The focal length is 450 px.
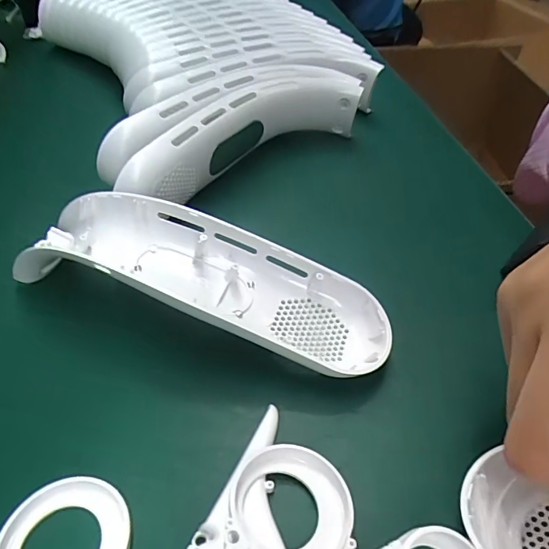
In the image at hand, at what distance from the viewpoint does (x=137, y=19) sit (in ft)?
1.370

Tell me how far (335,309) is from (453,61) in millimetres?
738

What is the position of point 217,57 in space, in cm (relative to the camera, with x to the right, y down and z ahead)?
(-4.5, -17.1, 35.5)

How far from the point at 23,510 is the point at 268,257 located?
146 mm

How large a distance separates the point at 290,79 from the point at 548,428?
286 millimetres

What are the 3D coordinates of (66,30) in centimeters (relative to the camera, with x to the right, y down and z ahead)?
(-21.3, -24.9, 45.9)

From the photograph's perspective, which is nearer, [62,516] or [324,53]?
[62,516]

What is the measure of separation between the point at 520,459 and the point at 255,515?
9.4 centimetres

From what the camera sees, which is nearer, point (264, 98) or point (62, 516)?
point (62, 516)

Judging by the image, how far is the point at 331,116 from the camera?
1.134ft

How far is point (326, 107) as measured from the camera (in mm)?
340

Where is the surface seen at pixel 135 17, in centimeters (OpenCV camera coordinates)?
(-13.1, -24.2, 42.2)

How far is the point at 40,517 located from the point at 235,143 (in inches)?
9.39

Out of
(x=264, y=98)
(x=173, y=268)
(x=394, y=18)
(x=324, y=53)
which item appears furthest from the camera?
(x=394, y=18)

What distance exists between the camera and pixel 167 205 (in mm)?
225

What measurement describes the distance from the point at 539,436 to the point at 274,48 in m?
0.348

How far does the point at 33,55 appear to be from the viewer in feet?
1.637

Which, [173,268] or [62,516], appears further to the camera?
[173,268]

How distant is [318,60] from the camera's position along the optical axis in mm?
356

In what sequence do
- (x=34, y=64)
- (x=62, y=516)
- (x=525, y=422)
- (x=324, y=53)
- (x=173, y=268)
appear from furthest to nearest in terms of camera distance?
(x=34, y=64)
(x=324, y=53)
(x=173, y=268)
(x=62, y=516)
(x=525, y=422)

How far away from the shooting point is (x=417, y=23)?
889mm

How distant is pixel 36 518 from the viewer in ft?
0.551

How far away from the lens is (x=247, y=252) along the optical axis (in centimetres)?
23.0
